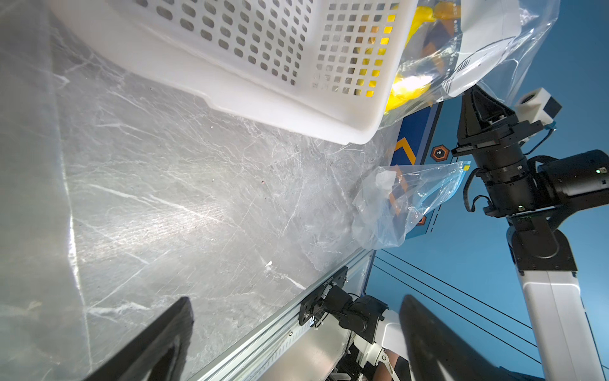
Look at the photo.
pixel (279,180) range from camera: 308 millimeters
pixel (117,91) depth value: 154 millimeters
dist pixel (313,140) to pixel (281,113): 206 millimeters
pixel (261,25) z-depth: 216 millimeters
pixel (313,140)/pixel (281,113) farther from lens: Pixel (313,140)
